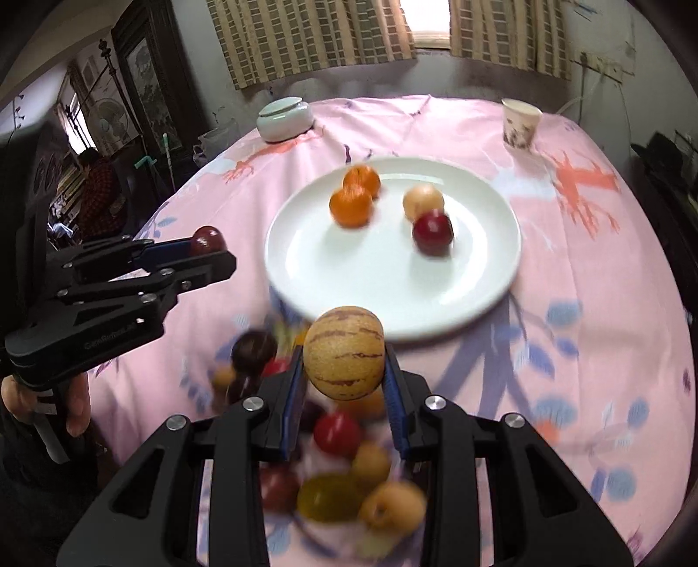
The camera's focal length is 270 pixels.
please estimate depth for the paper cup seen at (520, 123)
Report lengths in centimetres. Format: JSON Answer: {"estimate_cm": 30.4}
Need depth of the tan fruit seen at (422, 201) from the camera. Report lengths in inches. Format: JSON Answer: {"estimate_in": 10.1}
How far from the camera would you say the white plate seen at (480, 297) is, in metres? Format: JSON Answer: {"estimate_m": 0.189}
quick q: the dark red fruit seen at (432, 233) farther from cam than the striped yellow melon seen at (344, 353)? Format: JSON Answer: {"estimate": true}
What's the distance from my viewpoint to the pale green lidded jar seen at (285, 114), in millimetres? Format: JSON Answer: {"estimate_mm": 499}
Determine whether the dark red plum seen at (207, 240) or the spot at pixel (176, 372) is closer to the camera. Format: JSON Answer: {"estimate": "dark red plum seen at (207, 240)"}
